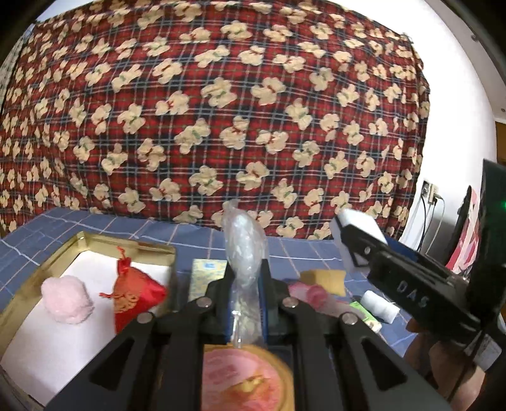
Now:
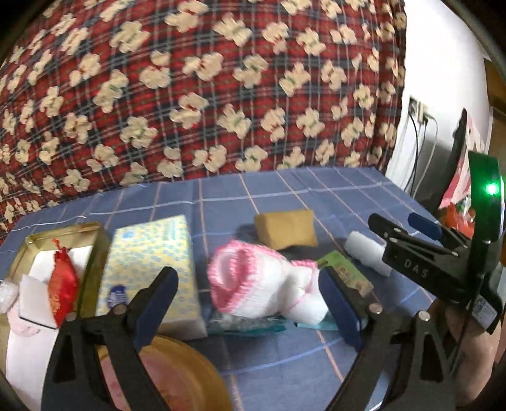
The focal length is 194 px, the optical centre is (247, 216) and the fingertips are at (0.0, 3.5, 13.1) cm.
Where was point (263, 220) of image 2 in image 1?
[313, 274]
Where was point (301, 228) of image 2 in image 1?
[337, 283]
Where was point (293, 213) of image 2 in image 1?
[332, 271]
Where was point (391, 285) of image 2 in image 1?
[392, 330]
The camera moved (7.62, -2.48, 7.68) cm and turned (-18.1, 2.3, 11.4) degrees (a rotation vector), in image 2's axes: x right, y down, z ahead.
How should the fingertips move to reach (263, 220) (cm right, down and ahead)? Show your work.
Same point in image 1: (313, 274)
Lens distortion: too large to triangulate
Depth ~ 20.5 cm
Right of the camera = (x - centre x) * depth / focal length = (263 - 247) * 20.5 / 194 = 1.7 cm
Down from the camera = (y - centre y) * depth / focal length = (220 - 216) * 20.5 / 194 = 0.4 cm
Offset = (right, down, depth) - fingertips = (1.7, 0.4, 20.5) - (0.0, 3.5, 13.1) = (1.7, -3.1, 7.4) cm
Would the fingertips close on that exact spot? no
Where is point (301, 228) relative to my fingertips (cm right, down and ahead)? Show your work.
Same point in image 1: (337, 283)
Lens distortion: too large to triangulate
Depth ~ 20.4 cm
Right of the camera ~ 5.9 cm
Down from the camera ~ 1.4 cm
Offset = (right, down, depth) - fingertips = (5.9, 1.4, 20.4) - (0.0, 3.5, 13.1) = (5.9, -2.1, 7.3) cm
Would the fingertips close on that exact spot? no
